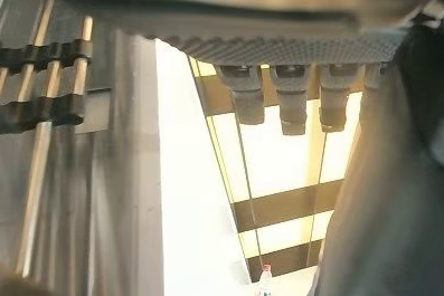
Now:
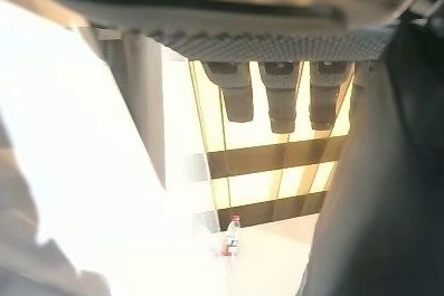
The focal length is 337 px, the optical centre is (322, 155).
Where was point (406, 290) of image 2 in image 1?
on the gripper
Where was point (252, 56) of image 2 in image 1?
on the gripper
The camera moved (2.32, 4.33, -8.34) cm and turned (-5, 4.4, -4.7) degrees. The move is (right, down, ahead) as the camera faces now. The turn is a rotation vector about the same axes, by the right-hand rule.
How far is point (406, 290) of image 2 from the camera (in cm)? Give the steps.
Match in image 1: it moves with the camera, so can't triangulate
Depth by eye ≈ 6.9 cm
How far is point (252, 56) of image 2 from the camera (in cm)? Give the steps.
Match in image 1: it moves with the camera, so can't triangulate
Depth by eye ≈ 7.8 cm
